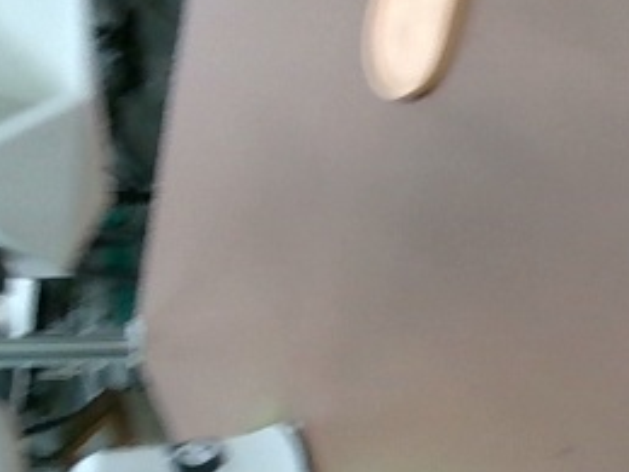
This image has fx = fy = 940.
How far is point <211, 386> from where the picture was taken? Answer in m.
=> 1.393 meters
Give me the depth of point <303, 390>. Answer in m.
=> 1.102 meters
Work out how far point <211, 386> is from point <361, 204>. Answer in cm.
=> 52.3 centimeters
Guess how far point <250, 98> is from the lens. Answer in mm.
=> 1275 millimeters
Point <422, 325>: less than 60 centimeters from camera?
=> no
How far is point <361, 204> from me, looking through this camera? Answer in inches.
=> 38.6 inches
